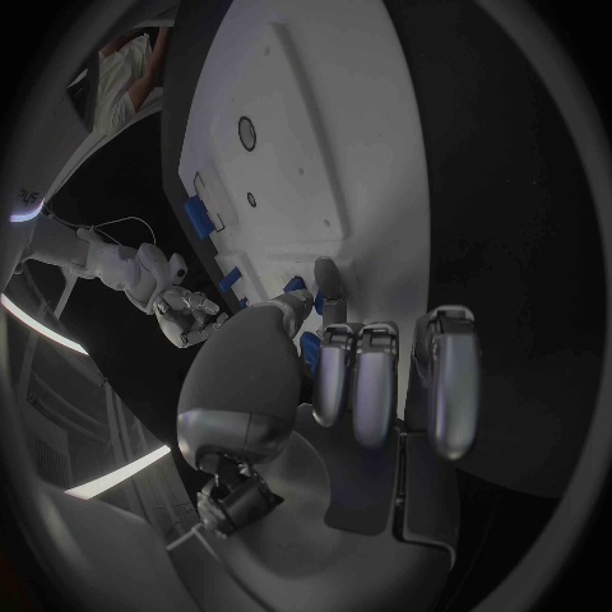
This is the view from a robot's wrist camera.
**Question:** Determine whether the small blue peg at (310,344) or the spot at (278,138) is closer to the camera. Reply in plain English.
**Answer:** Of the small blue peg at (310,344) and the spot at (278,138), nearest the camera position is the spot at (278,138).

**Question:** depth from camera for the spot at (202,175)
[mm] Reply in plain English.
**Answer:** Seen from the camera, the spot at (202,175) lies at a depth of 157 mm.

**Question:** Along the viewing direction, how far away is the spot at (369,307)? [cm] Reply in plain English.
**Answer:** The spot at (369,307) sits 13.3 cm from the camera.

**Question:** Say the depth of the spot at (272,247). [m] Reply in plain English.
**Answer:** Measured from the camera, the spot at (272,247) is 0.180 m away.

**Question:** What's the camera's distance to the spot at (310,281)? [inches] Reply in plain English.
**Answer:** The camera sees the spot at (310,281) at a depth of 6.0 in.

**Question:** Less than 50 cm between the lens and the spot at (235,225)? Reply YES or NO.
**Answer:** YES

